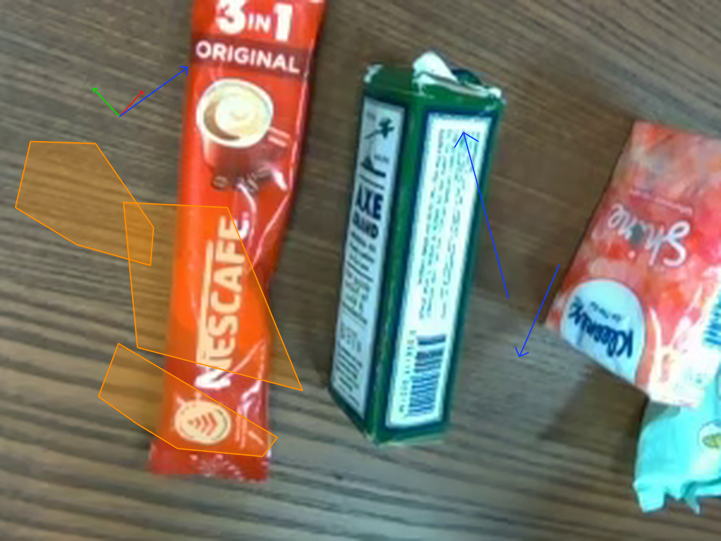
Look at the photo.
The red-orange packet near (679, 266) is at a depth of 214 mm.
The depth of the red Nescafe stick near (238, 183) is 194 mm.
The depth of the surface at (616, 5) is 230 mm.
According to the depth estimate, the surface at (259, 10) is 183 mm from the camera.
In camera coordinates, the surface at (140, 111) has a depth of 190 mm.
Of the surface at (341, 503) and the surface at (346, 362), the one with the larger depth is the surface at (341, 503).
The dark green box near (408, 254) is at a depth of 193 mm.
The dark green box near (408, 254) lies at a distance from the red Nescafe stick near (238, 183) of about 46 mm.
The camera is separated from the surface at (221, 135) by 190 mm.
